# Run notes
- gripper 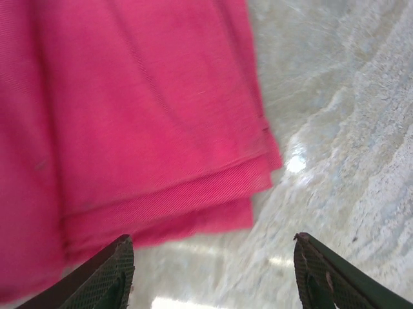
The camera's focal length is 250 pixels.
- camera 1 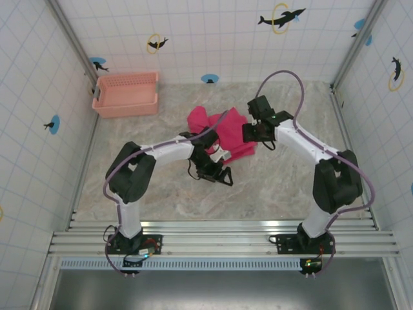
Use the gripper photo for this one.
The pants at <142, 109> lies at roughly 209 millimeters from the camera.
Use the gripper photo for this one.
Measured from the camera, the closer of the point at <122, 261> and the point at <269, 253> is the point at <122, 261>.
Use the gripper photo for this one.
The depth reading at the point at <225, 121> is 199 millimeters.
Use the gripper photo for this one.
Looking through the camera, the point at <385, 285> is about 196 millimeters away.
